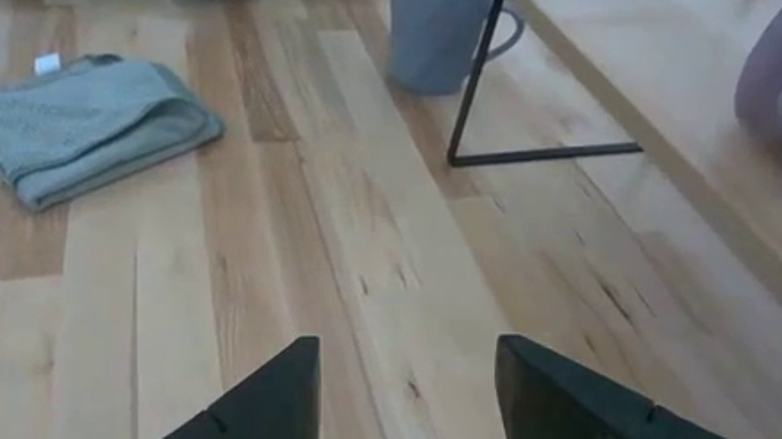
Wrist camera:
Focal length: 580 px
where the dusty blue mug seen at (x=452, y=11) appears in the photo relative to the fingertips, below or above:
above
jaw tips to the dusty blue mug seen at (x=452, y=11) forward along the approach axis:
412 mm
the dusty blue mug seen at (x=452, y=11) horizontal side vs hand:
right
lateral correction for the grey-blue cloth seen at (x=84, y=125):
left
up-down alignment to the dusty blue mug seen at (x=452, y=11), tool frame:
up 76 mm
